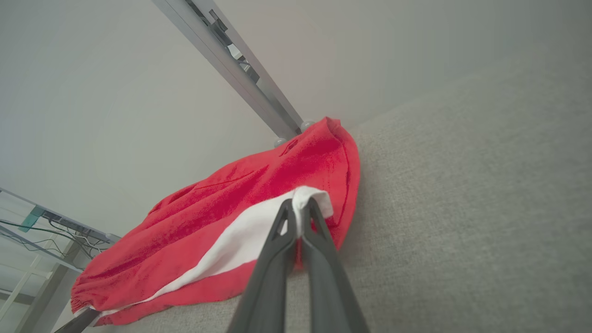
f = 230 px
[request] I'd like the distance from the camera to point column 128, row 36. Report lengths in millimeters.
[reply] Roughly 367 mm
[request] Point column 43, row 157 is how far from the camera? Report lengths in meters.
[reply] Roughly 0.640 m
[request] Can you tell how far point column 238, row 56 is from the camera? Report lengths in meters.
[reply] Roughly 0.388 m
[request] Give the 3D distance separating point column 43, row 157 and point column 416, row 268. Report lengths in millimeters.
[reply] Roughly 967 mm
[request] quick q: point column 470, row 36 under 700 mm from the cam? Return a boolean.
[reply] True
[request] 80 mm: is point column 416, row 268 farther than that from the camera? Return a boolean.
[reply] True
